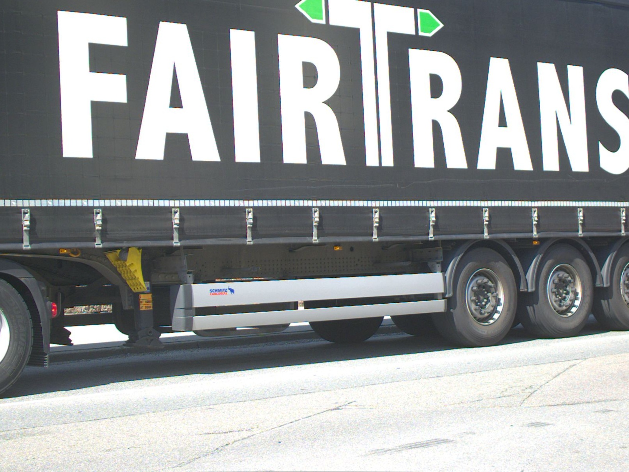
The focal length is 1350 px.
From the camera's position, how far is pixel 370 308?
42.9 ft

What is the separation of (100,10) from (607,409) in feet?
16.7

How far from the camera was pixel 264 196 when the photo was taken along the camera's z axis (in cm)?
1203

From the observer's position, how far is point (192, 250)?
479 inches

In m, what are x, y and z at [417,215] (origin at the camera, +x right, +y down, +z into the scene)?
(1.03, -0.20, 13.50)

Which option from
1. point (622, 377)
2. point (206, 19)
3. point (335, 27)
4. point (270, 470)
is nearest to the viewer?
point (270, 470)

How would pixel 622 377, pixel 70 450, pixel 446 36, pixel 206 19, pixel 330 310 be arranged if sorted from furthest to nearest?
pixel 330 310, pixel 446 36, pixel 206 19, pixel 622 377, pixel 70 450

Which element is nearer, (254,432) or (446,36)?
(254,432)

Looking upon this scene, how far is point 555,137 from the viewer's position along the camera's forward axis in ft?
48.5

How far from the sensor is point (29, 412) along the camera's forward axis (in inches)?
387

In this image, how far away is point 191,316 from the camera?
13340mm

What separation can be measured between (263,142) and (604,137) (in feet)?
16.1

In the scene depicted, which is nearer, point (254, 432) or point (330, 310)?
point (254, 432)

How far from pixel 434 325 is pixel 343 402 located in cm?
650

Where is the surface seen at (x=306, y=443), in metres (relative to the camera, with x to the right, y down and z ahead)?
(-0.05, 1.32, 8.63)

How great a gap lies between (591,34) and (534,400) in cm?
623

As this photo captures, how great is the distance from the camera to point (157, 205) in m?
11.4

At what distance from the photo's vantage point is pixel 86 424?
364 inches

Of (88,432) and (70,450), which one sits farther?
(88,432)

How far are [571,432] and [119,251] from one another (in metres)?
4.34

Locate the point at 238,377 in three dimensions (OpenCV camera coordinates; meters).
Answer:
(-0.68, 1.25, 11.99)

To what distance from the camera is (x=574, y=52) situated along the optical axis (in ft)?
49.5

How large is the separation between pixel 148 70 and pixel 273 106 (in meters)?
1.36
